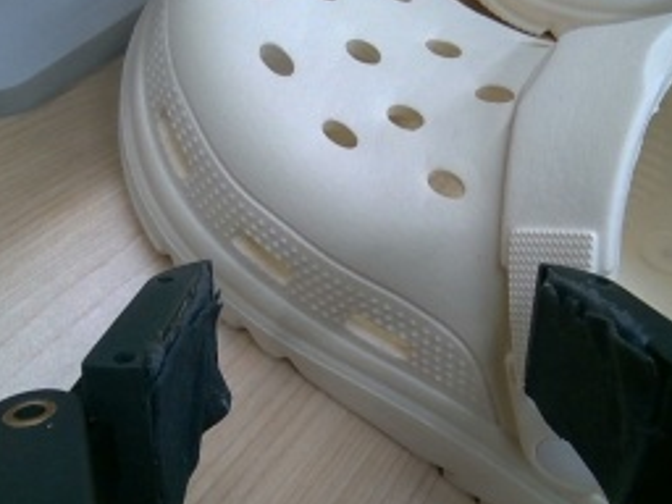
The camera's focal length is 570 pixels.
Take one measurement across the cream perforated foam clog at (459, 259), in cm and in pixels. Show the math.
Physical span ~ 11.2 cm
Edge pixels: (352, 406), (636, 21)
Span in pixels = sqrt((636 - 352)**2 + (406 - 21)**2) = 478 px
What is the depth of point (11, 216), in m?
0.165
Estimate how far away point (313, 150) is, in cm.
12.4
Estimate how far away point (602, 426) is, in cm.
8.1
